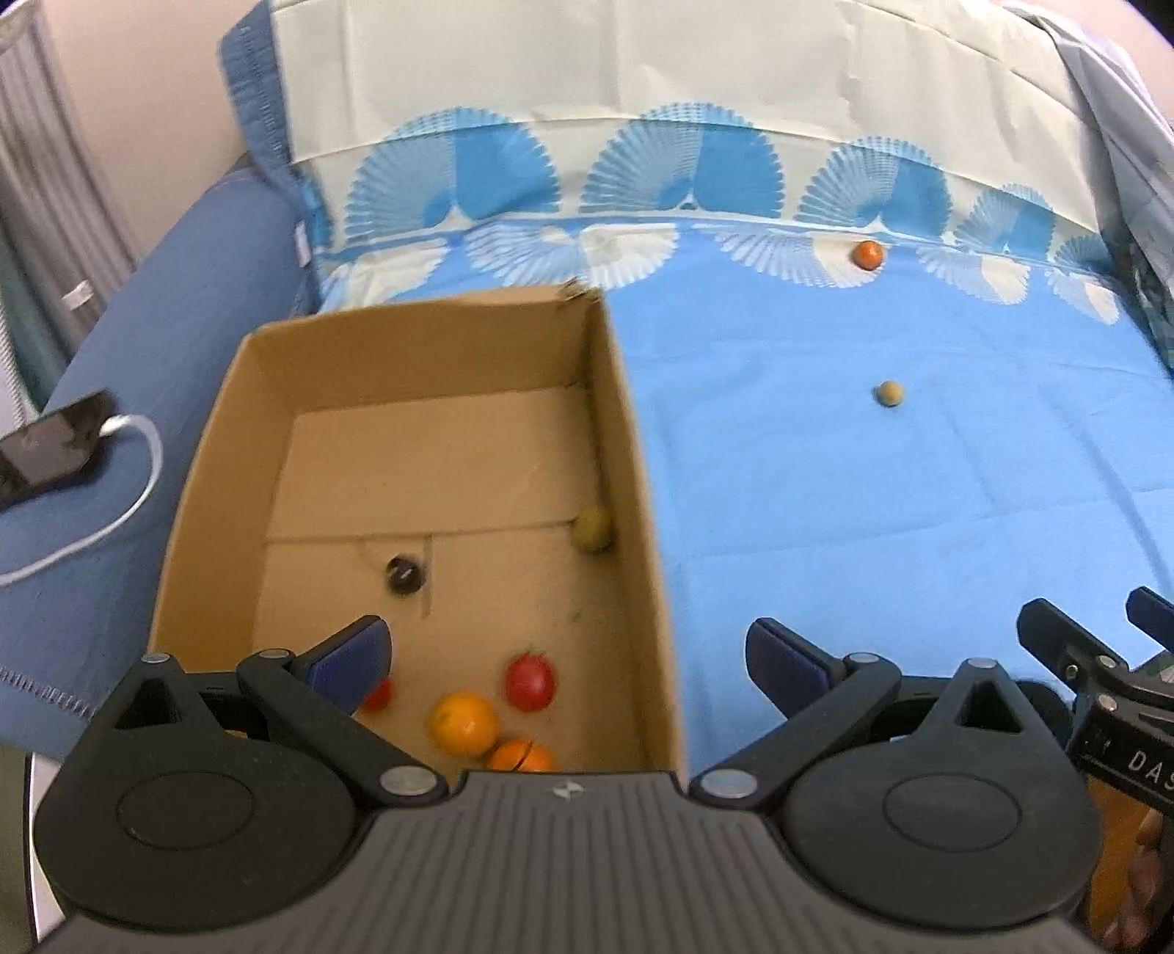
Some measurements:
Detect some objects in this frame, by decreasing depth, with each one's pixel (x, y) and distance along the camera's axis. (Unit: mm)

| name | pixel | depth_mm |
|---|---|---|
| orange fruit | [867, 255] | 576 |
| small green fruit | [889, 393] | 465 |
| cardboard box | [466, 475] | 409 |
| small green fruit | [591, 530] | 358 |
| dark purple fruit | [404, 575] | 349 |
| red fruit | [530, 680] | 297 |
| orange fruit | [462, 724] | 276 |
| orange fruit | [523, 755] | 272 |
| white charging cable | [114, 424] | 270 |

